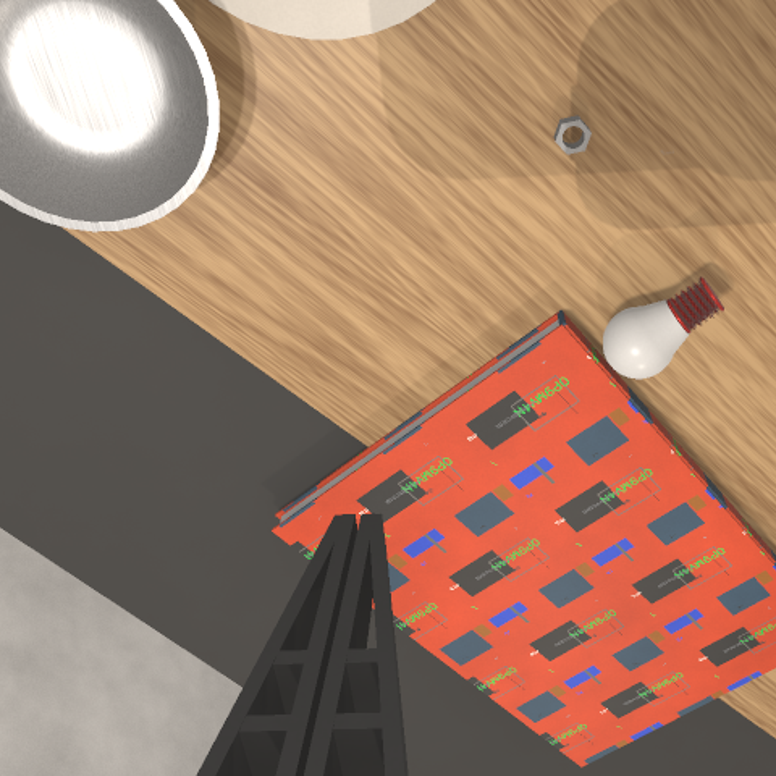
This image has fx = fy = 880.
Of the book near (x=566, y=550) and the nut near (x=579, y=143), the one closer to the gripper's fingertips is the nut.
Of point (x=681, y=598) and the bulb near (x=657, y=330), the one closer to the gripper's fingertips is the bulb near (x=657, y=330).
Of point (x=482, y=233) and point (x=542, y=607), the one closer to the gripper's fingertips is point (x=482, y=233).
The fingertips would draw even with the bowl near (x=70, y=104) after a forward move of 15 cm.
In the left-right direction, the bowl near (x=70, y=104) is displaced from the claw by 10 cm to the left.
